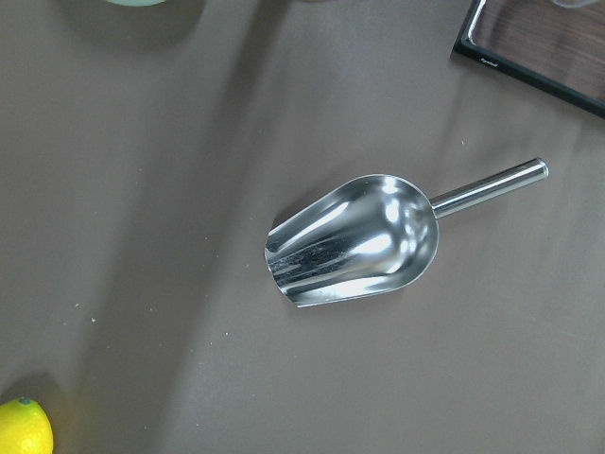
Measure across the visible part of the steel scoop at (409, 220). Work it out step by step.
Physical size ≈ 8.2 cm
Edge pixels: (387, 175), (430, 262)
Apparent size = sqrt((430 - 387)^2 + (262 - 175)^2) = 97 px
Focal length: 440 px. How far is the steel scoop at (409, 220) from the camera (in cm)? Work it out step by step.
Distance = focal length * physical size / apparent size = 440 * 8.2 / 97 = 37.2 cm
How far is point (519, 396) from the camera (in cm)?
40.9
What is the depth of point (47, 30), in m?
0.377
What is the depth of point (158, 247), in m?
0.387
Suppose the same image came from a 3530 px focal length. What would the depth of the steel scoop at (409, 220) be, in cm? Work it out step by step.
Distance = focal length * physical size / apparent size = 3530 * 8.2 / 97 = 298.4 cm
